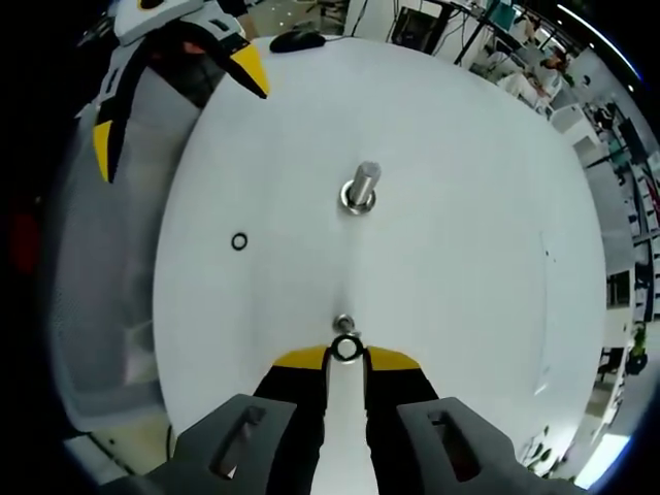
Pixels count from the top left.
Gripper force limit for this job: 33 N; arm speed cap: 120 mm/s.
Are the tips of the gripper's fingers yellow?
Yes, they are yellow.

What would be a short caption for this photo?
Robot gripper holding a dark ring over a white table

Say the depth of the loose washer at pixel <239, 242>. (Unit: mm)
204 mm

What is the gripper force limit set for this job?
33 N

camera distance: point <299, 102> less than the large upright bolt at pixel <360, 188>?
No

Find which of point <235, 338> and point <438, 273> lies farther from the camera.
Point <438, 273>

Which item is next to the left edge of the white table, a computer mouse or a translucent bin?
The translucent bin

